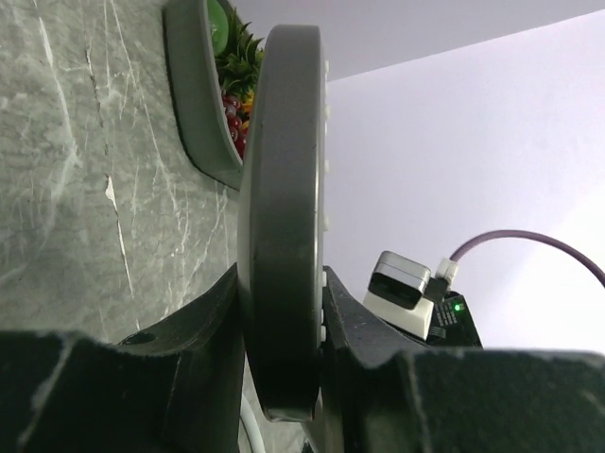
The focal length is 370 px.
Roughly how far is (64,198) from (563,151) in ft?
3.09

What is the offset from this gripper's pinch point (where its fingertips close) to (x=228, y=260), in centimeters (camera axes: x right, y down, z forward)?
(-8.9, 2.3, 33.5)

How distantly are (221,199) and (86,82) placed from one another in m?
0.24

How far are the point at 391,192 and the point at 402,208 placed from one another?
0.04 metres

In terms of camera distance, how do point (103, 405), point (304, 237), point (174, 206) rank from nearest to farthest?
point (103, 405) < point (304, 237) < point (174, 206)

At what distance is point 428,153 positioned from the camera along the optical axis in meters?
0.86

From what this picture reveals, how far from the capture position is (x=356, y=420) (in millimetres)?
54

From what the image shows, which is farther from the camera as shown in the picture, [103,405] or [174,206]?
[174,206]

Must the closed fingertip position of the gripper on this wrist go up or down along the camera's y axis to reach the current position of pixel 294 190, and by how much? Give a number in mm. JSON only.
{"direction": "up", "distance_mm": 26}

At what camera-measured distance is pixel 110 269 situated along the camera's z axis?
0.888ft

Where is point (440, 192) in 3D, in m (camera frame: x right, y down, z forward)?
(0.320, -0.085, 0.852)

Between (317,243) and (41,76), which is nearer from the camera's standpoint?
(317,243)

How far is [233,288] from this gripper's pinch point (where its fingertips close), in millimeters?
40

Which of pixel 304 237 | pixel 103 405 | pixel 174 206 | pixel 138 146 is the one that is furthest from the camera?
pixel 174 206

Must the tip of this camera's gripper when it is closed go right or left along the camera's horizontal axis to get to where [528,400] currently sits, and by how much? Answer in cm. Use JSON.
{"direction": "right", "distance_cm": 2.5}

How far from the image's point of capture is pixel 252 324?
0.08m

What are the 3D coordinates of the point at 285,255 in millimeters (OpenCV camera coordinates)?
(-3, 5, 77)

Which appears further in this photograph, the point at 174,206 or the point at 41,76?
the point at 174,206

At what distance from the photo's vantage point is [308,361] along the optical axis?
0.273 ft

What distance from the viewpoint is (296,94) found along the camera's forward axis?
0.09 meters

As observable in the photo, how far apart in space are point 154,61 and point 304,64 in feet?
1.22

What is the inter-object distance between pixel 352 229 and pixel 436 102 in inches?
13.94

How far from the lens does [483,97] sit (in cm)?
83.4

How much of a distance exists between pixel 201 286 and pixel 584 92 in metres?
0.91

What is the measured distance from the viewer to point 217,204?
1.603 feet

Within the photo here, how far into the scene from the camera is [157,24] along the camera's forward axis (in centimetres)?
41.7

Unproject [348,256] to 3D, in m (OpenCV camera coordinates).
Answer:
(0.113, 0.066, 0.891)
